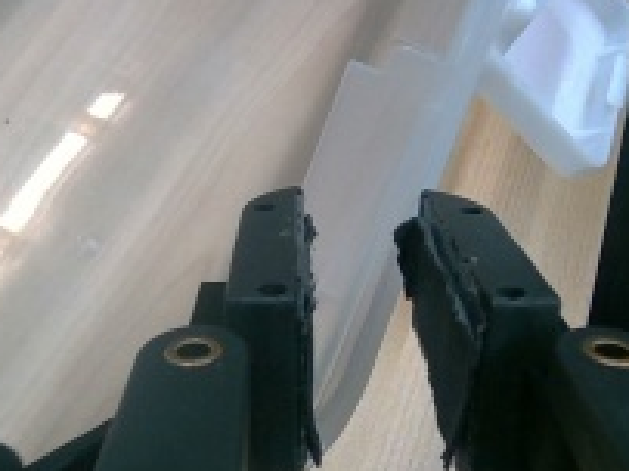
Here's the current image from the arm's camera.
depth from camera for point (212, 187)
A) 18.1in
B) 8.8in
B
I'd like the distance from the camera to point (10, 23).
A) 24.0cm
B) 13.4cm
A
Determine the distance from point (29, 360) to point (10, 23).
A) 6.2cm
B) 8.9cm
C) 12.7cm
C
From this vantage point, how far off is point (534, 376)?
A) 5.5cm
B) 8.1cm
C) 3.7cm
B
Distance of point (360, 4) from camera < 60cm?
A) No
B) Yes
B
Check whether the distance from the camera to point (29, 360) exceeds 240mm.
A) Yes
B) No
B
